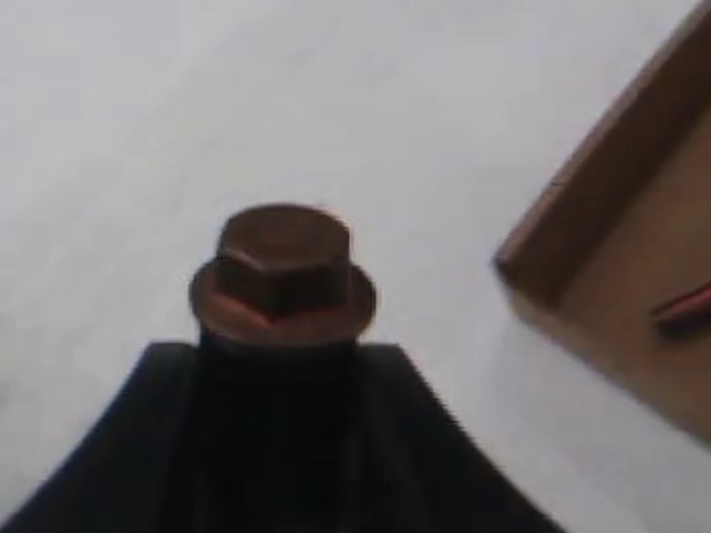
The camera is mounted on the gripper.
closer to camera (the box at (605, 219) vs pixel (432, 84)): the box at (605, 219)
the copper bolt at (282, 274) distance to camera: 0.103m
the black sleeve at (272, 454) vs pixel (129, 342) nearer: the black sleeve at (272, 454)
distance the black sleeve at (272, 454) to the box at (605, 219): 0.262m
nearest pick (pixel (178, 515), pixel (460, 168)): pixel (178, 515)
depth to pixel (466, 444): 0.098m
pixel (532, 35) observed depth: 0.400m
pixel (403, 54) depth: 0.416m
